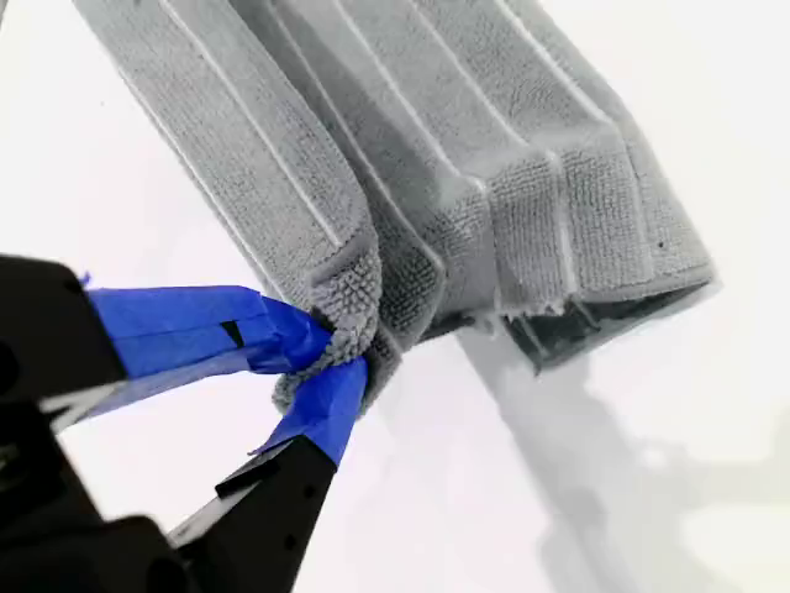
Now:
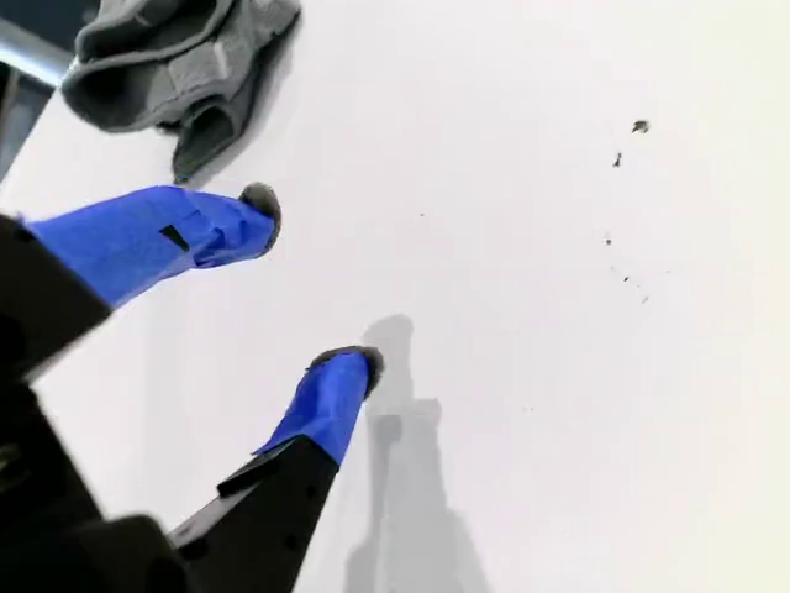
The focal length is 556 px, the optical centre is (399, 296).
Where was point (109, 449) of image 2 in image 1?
[497, 501]
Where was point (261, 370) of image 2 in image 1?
[738, 430]
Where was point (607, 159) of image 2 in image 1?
out of view
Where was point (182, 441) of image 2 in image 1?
[632, 496]
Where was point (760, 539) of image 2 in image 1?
out of view
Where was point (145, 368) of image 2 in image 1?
[511, 425]
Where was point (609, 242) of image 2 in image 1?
out of view
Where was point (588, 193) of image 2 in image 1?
out of view
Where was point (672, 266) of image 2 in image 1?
out of view
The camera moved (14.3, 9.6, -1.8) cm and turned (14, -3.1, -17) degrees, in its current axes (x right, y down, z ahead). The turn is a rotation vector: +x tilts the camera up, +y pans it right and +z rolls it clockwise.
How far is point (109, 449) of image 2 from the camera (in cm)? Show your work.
In image 1: (497, 501)
Lens distortion: small
Without the rotation = (497, 501) rotated by (-14, 3.1, 17) degrees = (448, 704)
Parallax in x = 448 − 109 = 339 px
Pixels from centre = 448 − 399 = 49 px
Depth = (focal length × move right − pixels from centre × move ahead) ÷ parallax = (556 × 14.3 − 49 × (-1.8)) ÷ 339 = (7950.8 − (-88.2)) ÷ 339 = 8039 ÷ 339 = 23.7 cm
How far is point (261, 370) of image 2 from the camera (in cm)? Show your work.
In image 1: (738, 430)
Lens distortion: small
Without the rotation = (738, 430) rotated by (-14, 3.1, 17) degrees = (741, 711)
Parallax in x = 741 − 261 = 480 px
Pixels from centre = 741 − 399 = 342 px
Depth = (focal length × move right − pixels from centre × move ahead) ÷ parallax = (556 × 14.3 − 342 × (-1.8)) ÷ 480 = (7950.8 − (-615.6)) ÷ 480 = 8566.4 ÷ 480 = 17.8 cm
